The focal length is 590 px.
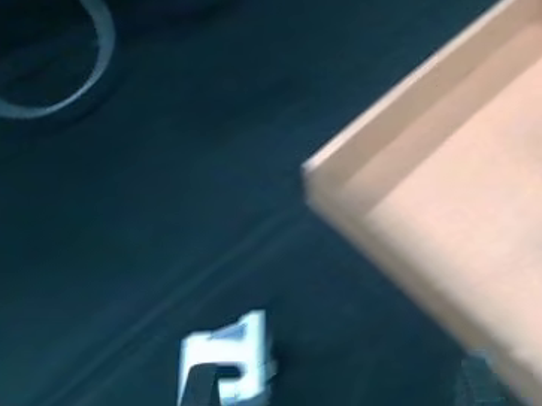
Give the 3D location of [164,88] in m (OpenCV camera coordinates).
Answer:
(-0.066, -0.071, 0.366)

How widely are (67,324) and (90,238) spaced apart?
0.048 m

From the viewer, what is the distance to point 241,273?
1.010 ft

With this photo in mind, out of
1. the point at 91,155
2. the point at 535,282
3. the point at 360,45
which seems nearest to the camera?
the point at 535,282

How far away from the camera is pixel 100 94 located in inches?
14.47

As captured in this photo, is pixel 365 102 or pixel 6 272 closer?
pixel 6 272

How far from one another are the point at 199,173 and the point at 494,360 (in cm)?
18.2

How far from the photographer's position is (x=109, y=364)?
29.2 centimetres

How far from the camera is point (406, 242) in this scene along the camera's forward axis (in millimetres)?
307

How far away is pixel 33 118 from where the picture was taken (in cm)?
36.3

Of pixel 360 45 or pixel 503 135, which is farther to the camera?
pixel 360 45

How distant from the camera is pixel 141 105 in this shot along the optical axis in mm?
362

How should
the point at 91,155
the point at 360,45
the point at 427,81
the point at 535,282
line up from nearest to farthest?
the point at 535,282 → the point at 427,81 → the point at 91,155 → the point at 360,45

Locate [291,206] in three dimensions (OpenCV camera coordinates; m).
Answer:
(0.012, 0.002, 0.323)

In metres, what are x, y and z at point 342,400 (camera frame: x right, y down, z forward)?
(0.034, 0.092, 0.275)

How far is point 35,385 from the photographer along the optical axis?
0.291 meters

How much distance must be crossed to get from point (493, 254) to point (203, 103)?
0.616 ft

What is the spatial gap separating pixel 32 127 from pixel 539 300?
0.303 meters

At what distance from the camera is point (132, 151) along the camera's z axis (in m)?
0.347

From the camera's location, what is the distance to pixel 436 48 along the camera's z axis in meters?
0.367

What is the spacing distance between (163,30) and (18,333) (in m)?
0.207

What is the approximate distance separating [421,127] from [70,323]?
0.219m
